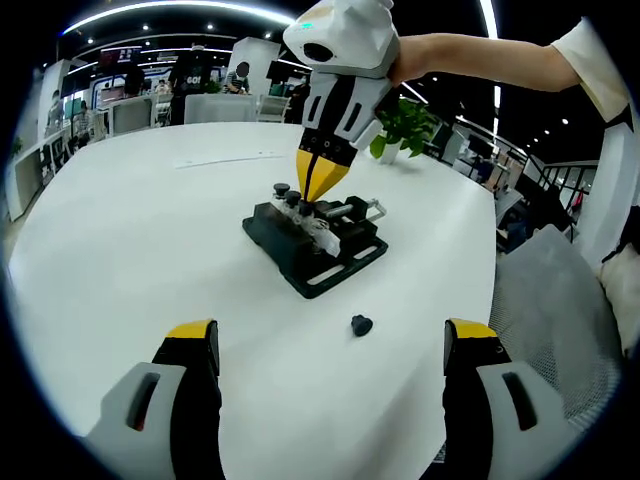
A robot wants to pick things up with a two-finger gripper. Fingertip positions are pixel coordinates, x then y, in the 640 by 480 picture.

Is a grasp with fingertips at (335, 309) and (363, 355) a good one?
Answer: No

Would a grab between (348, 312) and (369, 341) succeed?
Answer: Yes

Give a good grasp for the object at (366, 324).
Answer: [[340, 314], [378, 339]]

